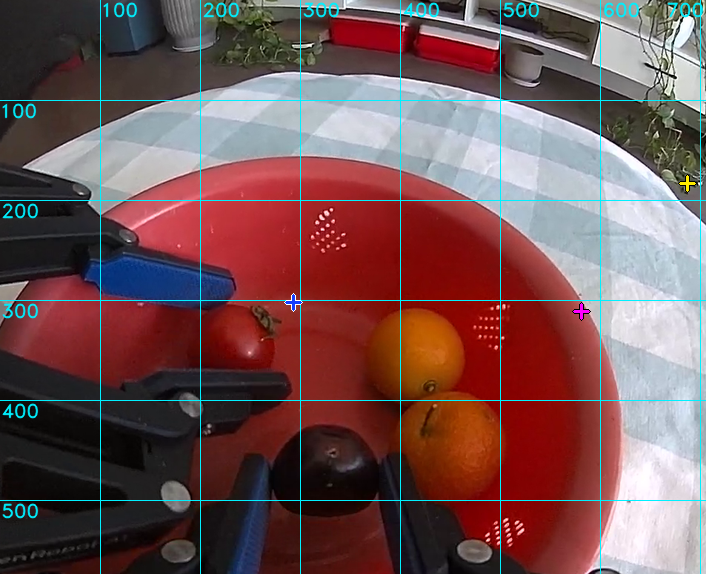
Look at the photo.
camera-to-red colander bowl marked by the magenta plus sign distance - 134 mm
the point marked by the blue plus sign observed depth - 198 mm
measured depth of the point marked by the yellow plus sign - 1319 mm
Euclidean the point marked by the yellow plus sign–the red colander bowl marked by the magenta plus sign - 1716 mm
